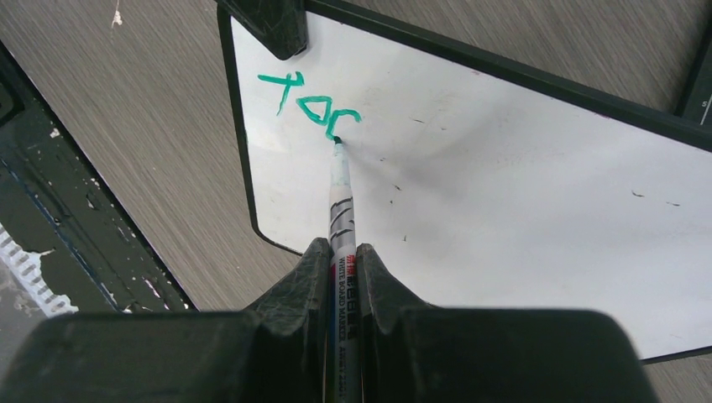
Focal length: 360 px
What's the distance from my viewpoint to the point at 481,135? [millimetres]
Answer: 147 millimetres
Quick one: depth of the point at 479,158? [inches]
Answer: 6.2 inches
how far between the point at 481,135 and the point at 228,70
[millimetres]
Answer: 116 millimetres
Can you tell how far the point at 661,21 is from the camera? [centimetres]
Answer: 27.2 centimetres
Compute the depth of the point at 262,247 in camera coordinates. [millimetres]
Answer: 323 millimetres
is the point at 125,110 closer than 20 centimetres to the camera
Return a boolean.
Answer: false
